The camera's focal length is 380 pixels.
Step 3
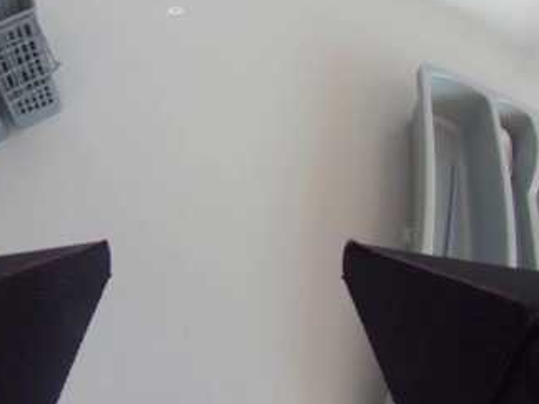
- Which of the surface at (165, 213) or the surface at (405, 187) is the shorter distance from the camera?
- The surface at (165, 213).
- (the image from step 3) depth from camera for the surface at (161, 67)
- 36.6 centimeters.
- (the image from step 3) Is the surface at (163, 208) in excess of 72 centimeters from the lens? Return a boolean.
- False
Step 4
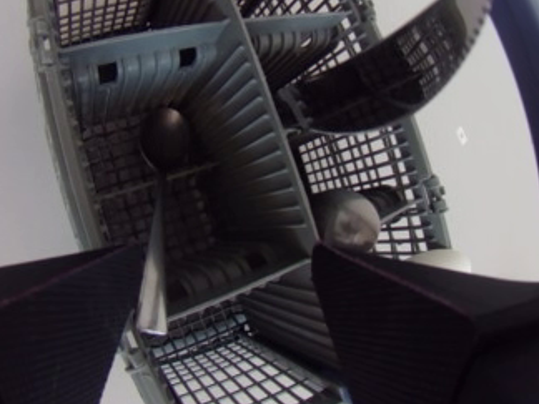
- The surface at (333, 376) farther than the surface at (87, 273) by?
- 7.5 centimeters.
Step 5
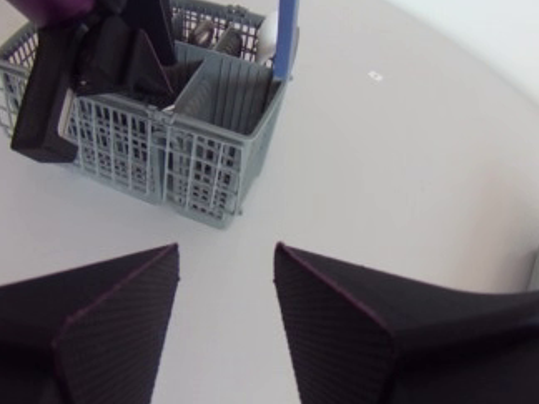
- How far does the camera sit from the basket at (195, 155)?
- 23.2 centimeters.
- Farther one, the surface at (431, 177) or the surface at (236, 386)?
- The surface at (431, 177).
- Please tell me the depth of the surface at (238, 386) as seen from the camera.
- 24.9 centimeters.
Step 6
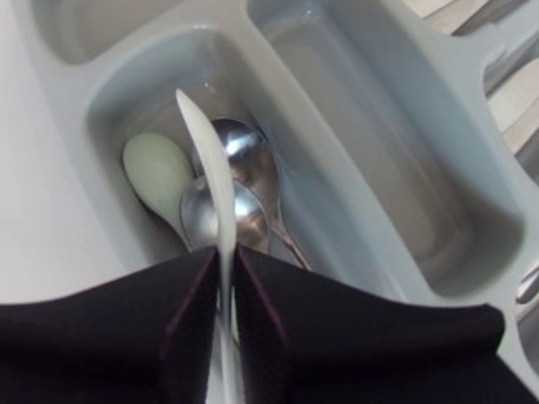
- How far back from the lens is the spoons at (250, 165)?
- 12.2 centimeters.
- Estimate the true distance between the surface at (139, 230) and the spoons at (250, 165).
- 4.2 centimeters.
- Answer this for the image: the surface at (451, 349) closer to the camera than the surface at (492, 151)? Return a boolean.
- True
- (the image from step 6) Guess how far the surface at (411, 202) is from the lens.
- 13.5 centimeters.
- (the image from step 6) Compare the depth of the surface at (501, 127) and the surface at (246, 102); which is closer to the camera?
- The surface at (246, 102).
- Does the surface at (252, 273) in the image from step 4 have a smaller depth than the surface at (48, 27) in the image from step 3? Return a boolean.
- True
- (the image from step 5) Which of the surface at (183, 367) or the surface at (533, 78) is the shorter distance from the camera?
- The surface at (183, 367).
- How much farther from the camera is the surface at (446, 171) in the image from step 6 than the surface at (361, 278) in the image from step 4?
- 4.0 centimeters.
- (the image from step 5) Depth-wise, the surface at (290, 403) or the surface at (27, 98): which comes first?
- The surface at (27, 98).
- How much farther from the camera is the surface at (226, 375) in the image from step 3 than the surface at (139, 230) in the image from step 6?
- 11.8 centimeters.
